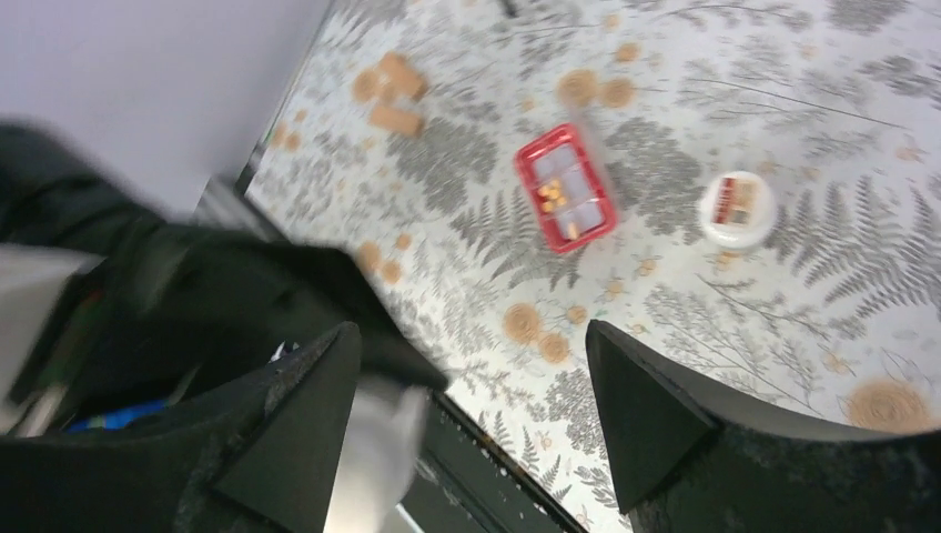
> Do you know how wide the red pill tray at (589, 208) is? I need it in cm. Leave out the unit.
7.4
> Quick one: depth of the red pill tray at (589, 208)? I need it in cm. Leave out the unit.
45.2
